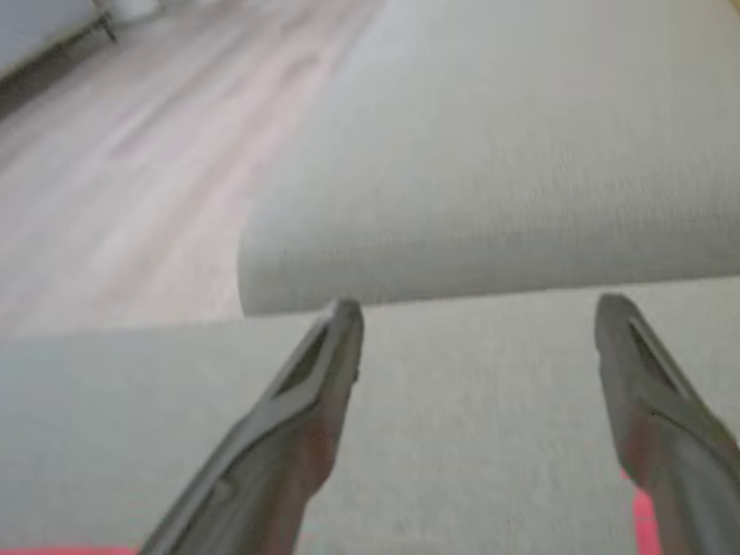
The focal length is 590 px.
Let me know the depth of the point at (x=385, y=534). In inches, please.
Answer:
10.2
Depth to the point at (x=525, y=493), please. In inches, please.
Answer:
10.0
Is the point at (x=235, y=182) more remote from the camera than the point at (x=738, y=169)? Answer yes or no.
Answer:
yes
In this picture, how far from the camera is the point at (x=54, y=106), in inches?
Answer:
92.5
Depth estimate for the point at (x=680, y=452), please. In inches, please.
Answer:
2.7
